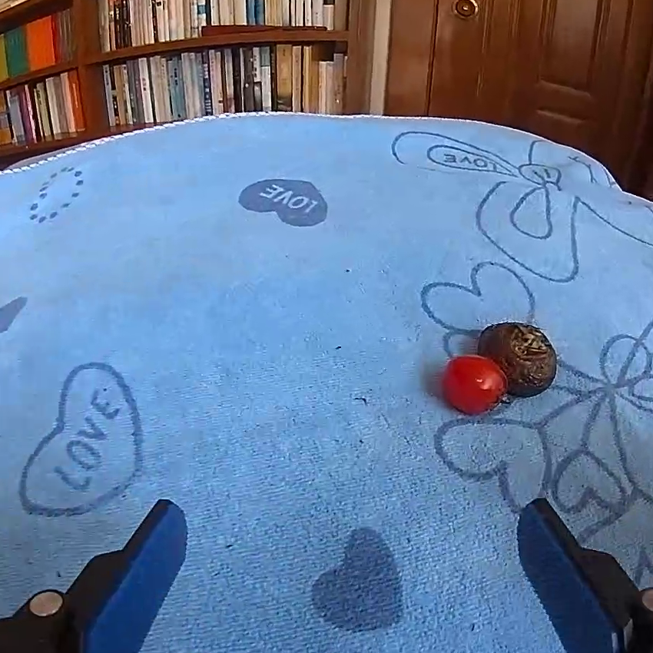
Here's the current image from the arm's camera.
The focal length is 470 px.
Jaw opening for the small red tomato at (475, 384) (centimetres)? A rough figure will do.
3 centimetres
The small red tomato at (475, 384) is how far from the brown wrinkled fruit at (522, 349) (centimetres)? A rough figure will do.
3 centimetres
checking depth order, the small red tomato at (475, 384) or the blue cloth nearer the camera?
The small red tomato
